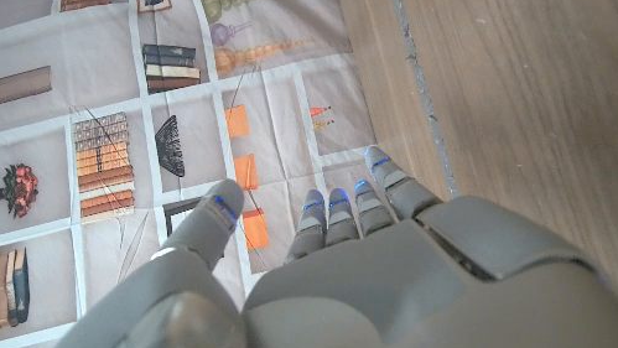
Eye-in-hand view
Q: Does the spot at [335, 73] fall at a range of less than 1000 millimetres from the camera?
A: yes
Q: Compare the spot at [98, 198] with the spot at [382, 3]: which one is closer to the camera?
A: the spot at [382, 3]
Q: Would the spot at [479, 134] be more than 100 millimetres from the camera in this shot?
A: yes
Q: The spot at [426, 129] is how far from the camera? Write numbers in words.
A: two hundred seventy-two millimetres
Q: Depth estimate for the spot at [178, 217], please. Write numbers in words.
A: five hundred thirteen millimetres
